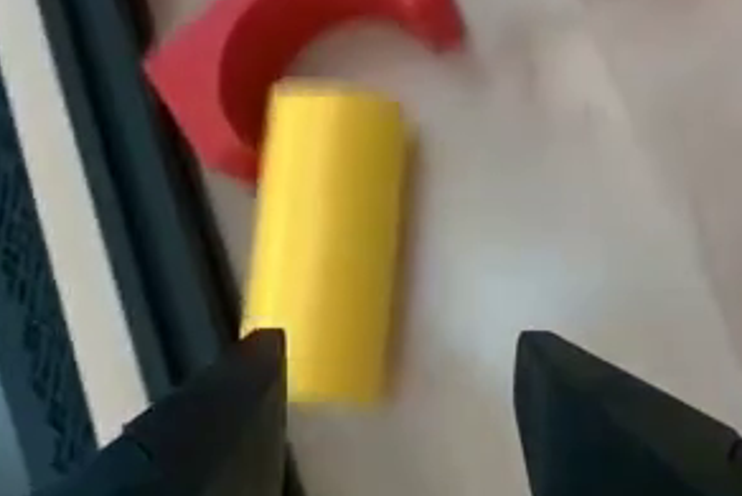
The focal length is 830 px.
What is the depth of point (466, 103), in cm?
18.2
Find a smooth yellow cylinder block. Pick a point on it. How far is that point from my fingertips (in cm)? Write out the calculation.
Where the fingertips would meet: at (401, 359), depth ≈ 11.0 cm
Smooth yellow cylinder block: at (336, 130), depth ≈ 16.1 cm
Forward = object depth − fingertip depth = 16.1 − 11.0 = 5.1 cm
Right of the fingertips ≈ -0.8 cm
Down from the fingertips ≈ -3.6 cm
Straight-line distance = √(forward² + right² + down²) = √(5.1² + (-0.8)² + (-3.6)²) = 6.3 cm
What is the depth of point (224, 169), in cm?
17.1
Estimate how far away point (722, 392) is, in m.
0.157
